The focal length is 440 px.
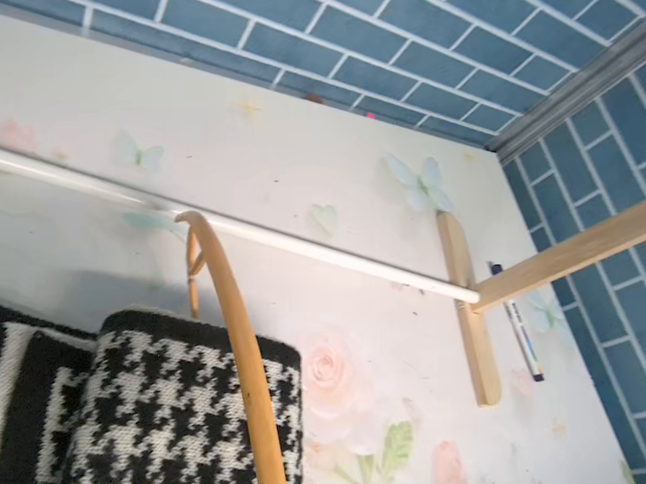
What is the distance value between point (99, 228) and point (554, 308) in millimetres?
601

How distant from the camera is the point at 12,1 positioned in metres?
0.376

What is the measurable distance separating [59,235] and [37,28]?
188 millimetres

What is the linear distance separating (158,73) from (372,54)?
26.4 centimetres

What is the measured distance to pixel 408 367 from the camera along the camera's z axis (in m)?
0.442

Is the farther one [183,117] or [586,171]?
[586,171]

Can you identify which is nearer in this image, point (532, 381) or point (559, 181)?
point (532, 381)

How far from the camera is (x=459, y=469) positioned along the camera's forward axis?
16.64 inches

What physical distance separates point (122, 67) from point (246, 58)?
154mm

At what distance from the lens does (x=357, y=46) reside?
55.2 centimetres

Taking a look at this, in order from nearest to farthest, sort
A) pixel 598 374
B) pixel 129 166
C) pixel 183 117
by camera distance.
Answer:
1. pixel 129 166
2. pixel 183 117
3. pixel 598 374

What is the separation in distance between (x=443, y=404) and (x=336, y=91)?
0.376 m

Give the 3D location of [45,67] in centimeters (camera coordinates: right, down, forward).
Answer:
(-23.2, -13.5, 35.4)

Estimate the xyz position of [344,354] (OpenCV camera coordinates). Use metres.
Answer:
(0.017, 0.097, 0.403)

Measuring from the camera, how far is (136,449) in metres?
0.216

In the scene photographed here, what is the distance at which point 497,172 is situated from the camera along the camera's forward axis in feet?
2.428

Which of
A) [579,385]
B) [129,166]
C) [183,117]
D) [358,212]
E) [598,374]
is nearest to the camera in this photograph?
[129,166]

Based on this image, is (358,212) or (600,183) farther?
(600,183)

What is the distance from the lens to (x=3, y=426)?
214 millimetres

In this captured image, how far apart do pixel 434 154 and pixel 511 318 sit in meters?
0.225

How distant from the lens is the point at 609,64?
693mm

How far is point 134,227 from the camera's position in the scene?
1.096 feet

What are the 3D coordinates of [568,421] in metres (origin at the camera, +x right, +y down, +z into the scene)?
(0.287, 0.204, 0.565)
